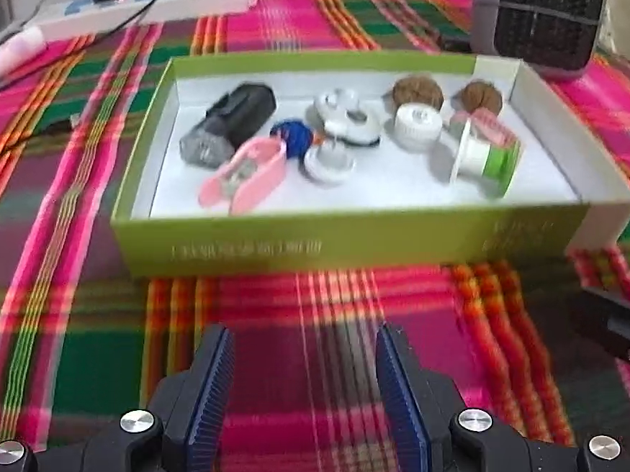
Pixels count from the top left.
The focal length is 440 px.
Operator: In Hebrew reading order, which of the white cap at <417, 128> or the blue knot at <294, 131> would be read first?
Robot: the white cap
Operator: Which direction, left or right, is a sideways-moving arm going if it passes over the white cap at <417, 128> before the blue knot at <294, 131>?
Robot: left
